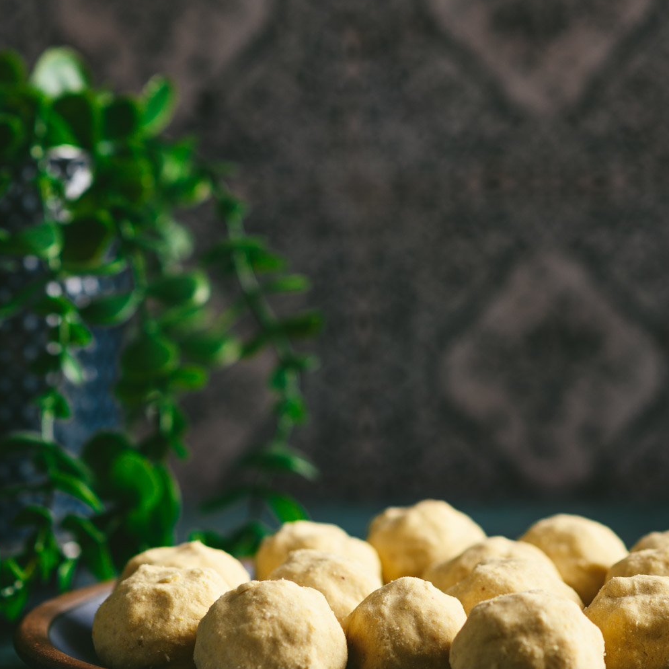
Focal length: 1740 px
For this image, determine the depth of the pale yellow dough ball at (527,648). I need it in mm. 455
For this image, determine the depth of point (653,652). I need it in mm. 470
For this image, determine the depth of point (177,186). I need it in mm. 669
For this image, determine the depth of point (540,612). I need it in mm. 459
